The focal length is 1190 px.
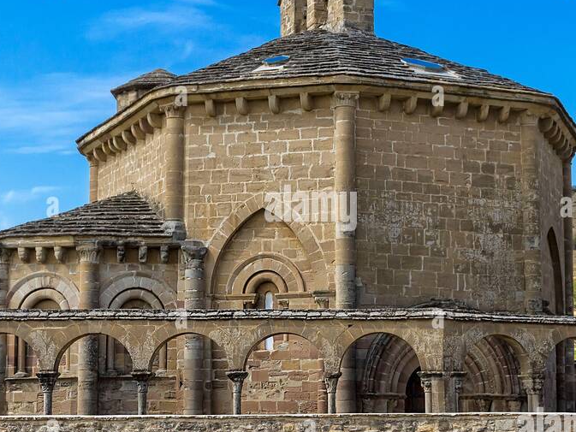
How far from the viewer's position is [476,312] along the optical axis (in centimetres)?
2496

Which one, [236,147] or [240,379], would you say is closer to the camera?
[240,379]

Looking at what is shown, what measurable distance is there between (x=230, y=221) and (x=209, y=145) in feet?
6.41

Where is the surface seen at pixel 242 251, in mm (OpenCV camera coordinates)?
(-1068, 827, 27967)

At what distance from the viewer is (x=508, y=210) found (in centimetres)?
2878

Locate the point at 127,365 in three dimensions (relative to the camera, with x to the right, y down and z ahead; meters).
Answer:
(-3.74, 3.50, 27.73)

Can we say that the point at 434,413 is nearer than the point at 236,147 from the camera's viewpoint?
Yes

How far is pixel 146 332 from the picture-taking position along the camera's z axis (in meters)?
24.4

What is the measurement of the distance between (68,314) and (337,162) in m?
7.07

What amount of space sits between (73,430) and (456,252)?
11.2 m

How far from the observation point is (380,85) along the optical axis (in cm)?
2738

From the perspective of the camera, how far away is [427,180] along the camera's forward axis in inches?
1102

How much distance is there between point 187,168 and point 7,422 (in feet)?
31.8

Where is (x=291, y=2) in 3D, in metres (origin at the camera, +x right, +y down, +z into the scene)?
(0.11, -6.56, 36.60)

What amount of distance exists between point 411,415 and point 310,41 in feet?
47.5

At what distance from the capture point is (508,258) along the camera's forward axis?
28.6 m

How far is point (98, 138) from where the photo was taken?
32.9 m

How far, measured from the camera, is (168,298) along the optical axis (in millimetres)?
27923

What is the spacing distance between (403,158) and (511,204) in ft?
10.2

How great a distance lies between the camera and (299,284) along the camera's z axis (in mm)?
27295

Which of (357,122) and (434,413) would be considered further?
(357,122)
